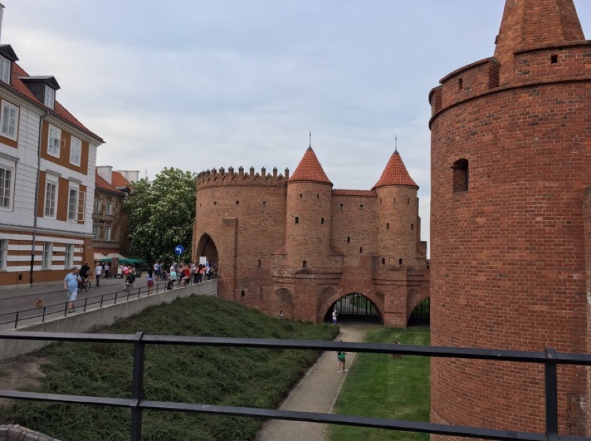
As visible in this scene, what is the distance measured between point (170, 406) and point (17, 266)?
19.7m

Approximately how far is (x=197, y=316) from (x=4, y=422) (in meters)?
14.2

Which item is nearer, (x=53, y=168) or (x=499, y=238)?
(x=499, y=238)

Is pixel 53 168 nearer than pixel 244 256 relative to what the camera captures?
Yes

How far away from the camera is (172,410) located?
7.48 ft

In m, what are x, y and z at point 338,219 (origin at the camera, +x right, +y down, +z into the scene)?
(3.18, -0.10, 33.94)

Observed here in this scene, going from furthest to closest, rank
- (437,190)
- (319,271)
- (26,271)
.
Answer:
(319,271)
(26,271)
(437,190)

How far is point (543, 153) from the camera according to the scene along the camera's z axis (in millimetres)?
7758

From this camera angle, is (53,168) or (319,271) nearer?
(53,168)

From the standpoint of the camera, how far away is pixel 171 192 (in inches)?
1718

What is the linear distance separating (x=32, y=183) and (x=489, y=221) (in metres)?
18.3

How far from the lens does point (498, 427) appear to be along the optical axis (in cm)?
775

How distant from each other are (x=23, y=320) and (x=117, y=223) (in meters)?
33.6

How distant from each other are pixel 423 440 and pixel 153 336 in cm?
1302

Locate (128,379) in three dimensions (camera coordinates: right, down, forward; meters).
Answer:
(-4.86, 4.63, 13.40)

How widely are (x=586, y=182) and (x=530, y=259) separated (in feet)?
5.01

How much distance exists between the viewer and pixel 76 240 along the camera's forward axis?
2306cm

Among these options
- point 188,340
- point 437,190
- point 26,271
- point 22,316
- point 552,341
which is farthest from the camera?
point 26,271

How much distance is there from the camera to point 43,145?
19.9 meters

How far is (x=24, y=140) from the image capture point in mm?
18656

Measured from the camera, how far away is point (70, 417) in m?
10.4

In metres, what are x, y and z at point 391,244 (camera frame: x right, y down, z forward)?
(6.84, 1.74, 32.75)

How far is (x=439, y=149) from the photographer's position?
31.5ft
